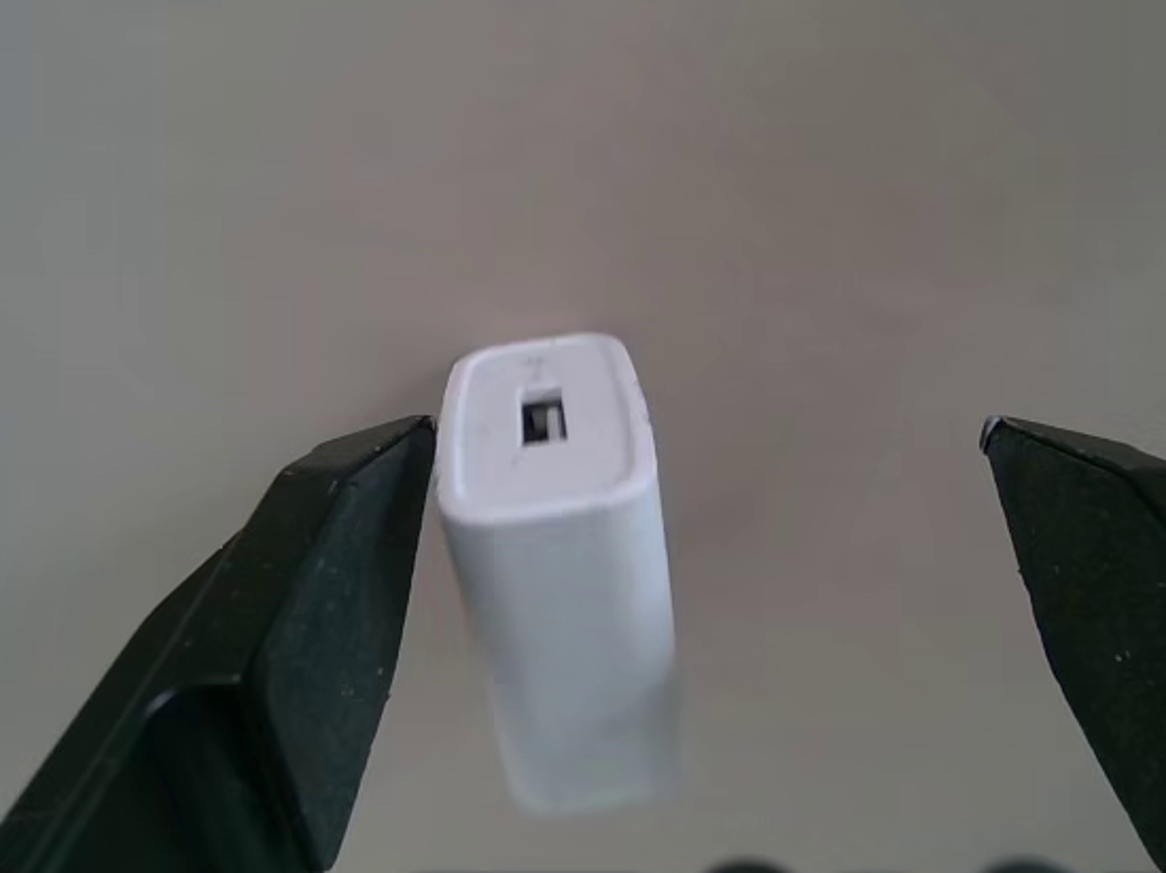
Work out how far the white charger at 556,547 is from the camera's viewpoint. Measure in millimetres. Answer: 88
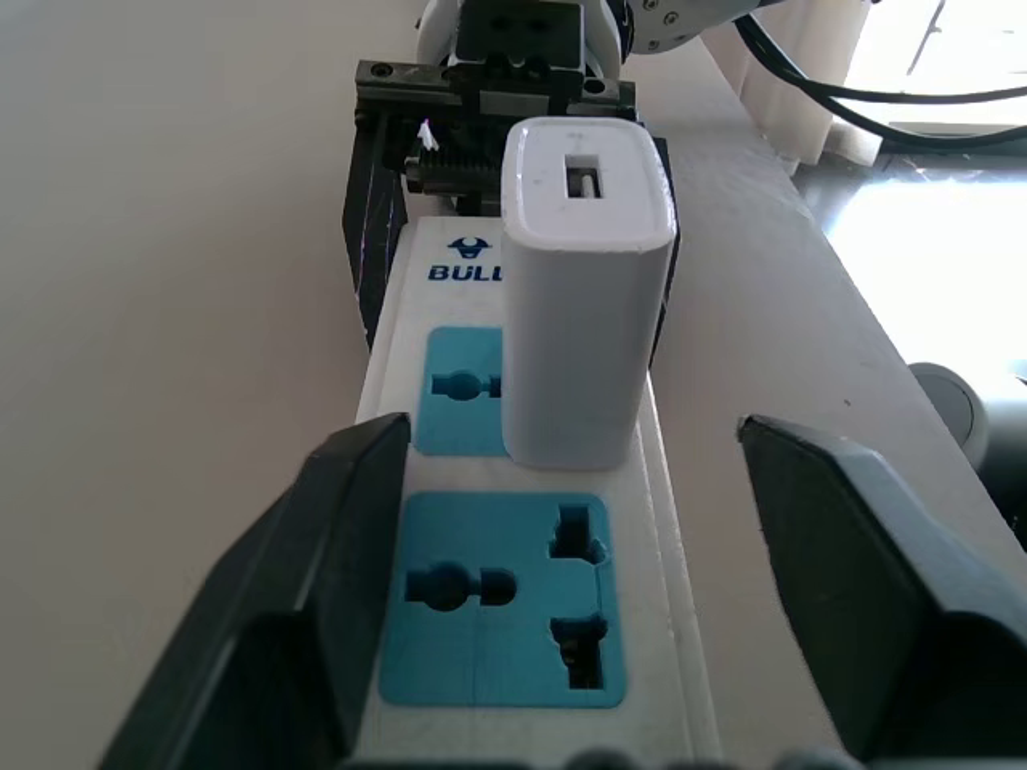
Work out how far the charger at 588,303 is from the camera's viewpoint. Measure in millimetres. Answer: 83
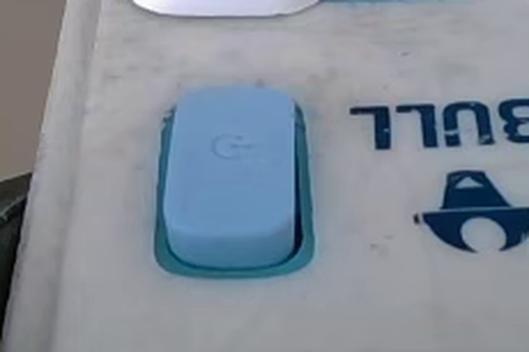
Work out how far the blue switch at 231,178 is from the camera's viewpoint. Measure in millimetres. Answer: 73
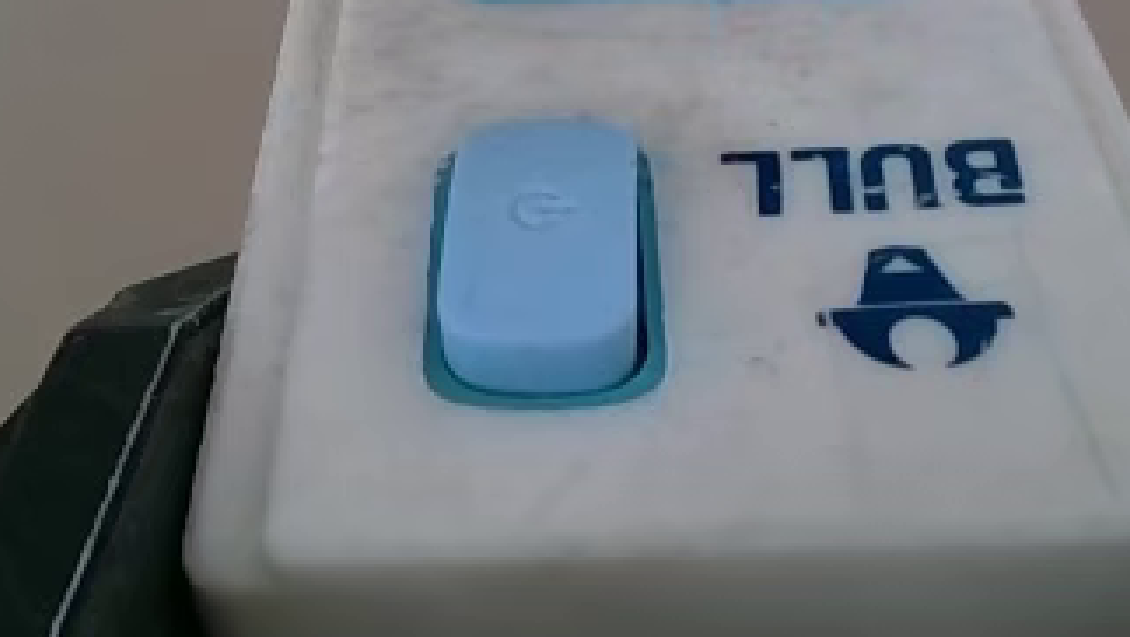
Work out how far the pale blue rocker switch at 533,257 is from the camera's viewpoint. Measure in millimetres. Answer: 74
